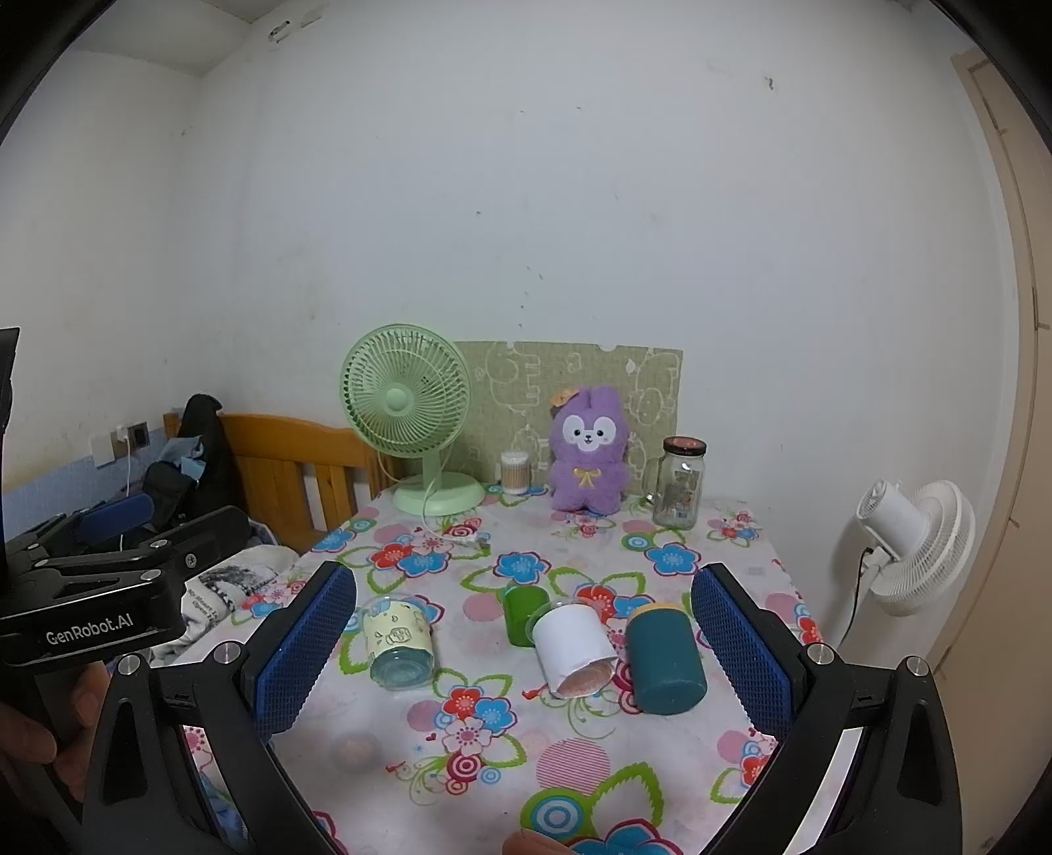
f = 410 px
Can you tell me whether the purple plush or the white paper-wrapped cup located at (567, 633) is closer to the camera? The nearer one is the white paper-wrapped cup.
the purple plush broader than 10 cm yes
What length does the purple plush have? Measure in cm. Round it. close to 22 cm
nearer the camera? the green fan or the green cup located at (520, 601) The green cup is closer.
